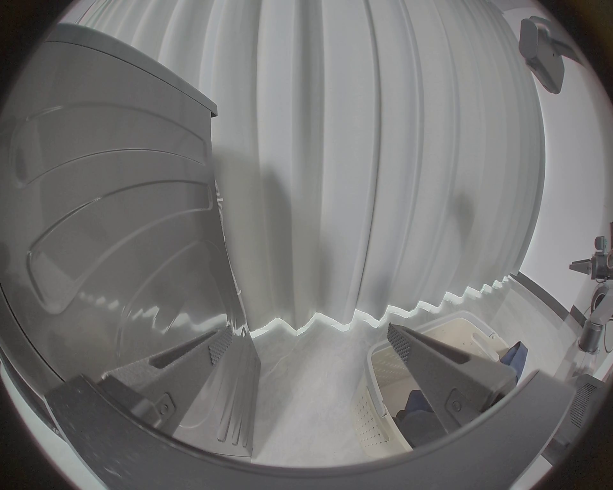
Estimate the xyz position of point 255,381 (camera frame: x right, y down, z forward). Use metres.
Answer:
(-0.169, 0.459, 0.449)

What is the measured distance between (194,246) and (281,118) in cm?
40.8

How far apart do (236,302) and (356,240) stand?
423 millimetres

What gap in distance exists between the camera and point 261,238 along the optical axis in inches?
23.11

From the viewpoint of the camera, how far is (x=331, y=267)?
2.166 feet

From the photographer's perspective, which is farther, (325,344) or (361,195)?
(325,344)

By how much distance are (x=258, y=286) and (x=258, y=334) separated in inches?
10.30

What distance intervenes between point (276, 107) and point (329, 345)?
2.953 feet

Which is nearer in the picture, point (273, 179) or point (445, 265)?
point (273, 179)

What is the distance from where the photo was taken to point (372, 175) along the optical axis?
0.458m

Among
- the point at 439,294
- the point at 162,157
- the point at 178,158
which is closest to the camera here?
the point at 162,157

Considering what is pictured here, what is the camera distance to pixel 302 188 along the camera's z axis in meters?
0.485

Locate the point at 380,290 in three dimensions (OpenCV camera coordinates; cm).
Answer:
(33.2, 20.2, 68.5)

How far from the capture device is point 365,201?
1.618 feet

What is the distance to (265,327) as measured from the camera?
28.49 inches

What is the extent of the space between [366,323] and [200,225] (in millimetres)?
821

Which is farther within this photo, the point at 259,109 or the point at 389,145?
the point at 389,145

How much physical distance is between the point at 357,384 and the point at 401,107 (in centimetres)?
98.2

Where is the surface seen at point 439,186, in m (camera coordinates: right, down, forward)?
(0.525, -0.228, 0.521)

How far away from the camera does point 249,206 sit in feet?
1.697

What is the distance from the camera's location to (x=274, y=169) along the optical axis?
474 millimetres

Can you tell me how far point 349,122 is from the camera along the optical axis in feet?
1.406

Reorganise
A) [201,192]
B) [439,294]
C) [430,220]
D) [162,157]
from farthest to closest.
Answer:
[439,294], [430,220], [201,192], [162,157]
